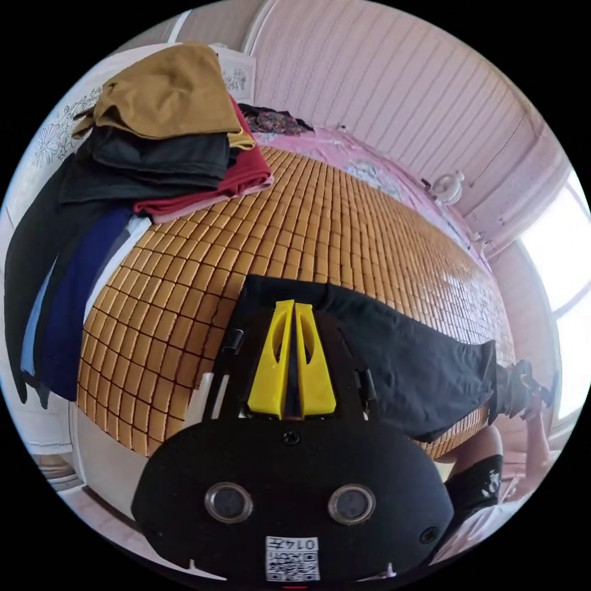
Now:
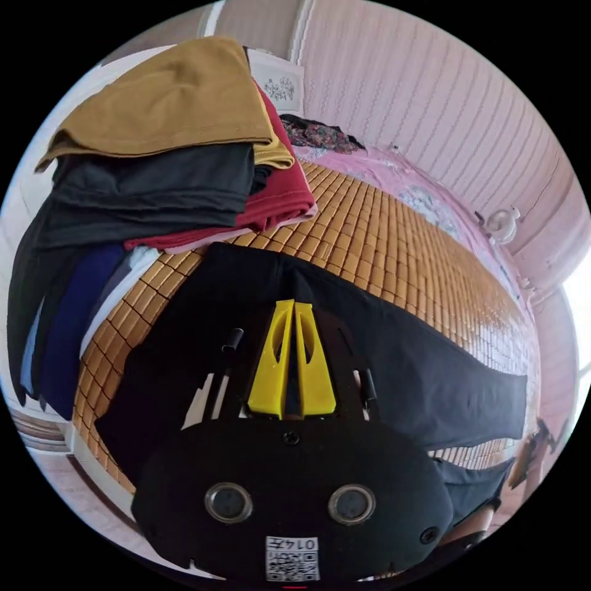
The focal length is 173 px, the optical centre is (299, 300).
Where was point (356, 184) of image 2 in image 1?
[305, 161]
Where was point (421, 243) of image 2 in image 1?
[362, 201]
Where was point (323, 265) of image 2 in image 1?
[282, 218]
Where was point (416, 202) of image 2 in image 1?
[359, 172]
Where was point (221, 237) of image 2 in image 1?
[201, 205]
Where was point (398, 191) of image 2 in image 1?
[343, 164]
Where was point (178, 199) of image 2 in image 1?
[182, 169]
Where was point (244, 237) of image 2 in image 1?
[219, 204]
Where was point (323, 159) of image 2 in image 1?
[274, 142]
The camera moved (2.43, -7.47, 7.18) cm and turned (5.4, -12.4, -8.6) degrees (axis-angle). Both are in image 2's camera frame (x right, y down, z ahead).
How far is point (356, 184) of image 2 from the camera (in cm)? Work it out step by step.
Same point in image 1: (305, 161)
Lens distortion: too large to triangulate
Depth by eye ≈ 41.5 cm
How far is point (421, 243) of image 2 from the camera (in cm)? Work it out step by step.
Same point in image 1: (362, 201)
Lens distortion: too large to triangulate
Depth by eye ≈ 34.3 cm
